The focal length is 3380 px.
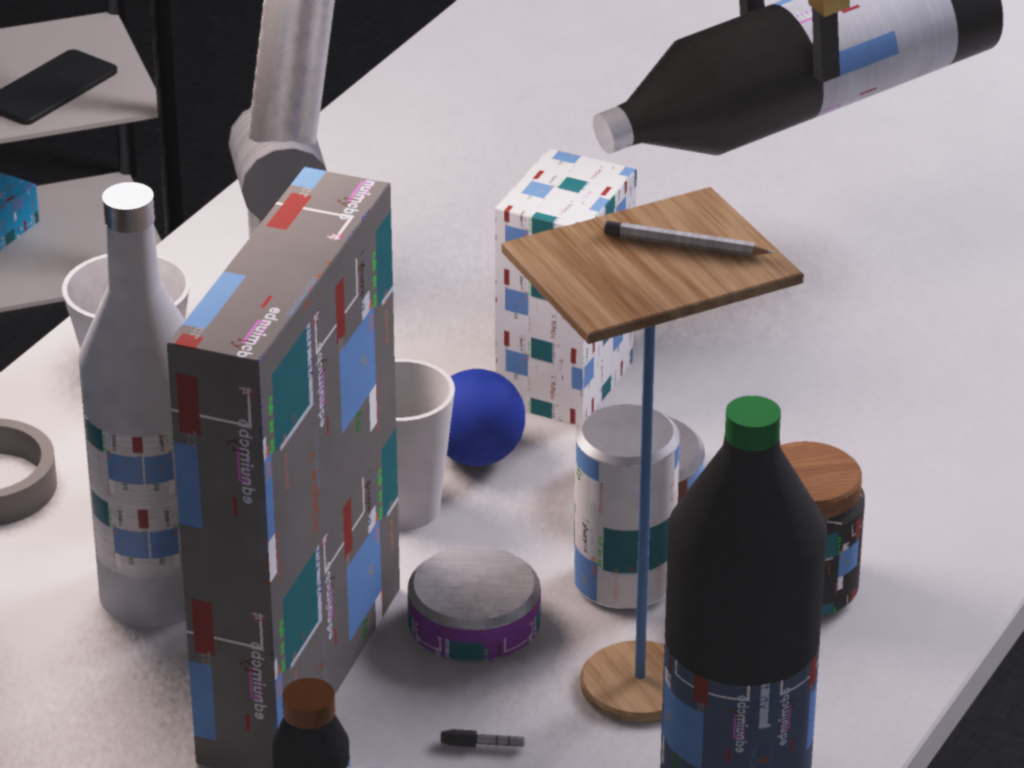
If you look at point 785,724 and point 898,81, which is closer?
point 785,724

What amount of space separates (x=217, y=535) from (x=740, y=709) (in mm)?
318

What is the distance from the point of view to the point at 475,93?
8.995 feet

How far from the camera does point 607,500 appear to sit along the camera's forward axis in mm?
2137

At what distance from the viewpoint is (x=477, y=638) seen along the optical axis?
6.980 ft

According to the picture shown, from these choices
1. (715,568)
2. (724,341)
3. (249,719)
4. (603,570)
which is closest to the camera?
(715,568)

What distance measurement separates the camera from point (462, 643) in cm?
213.0

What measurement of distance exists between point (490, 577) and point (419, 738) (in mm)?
129

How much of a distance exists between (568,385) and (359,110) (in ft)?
1.531

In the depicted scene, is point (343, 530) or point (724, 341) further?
point (724, 341)

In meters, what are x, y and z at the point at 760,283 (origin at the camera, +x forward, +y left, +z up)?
(1.922, -0.141, 0.057)

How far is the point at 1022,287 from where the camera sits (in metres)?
2.504

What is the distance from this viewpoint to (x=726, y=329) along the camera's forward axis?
8.064 ft

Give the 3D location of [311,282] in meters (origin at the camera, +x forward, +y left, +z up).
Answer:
(1.939, 0.115, 0.058)

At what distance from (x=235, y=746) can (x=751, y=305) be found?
0.623 metres

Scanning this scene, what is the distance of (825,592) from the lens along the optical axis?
2.164 metres

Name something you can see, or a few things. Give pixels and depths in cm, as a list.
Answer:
- bottle (775,71): 238.8 cm

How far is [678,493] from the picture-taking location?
2.258m
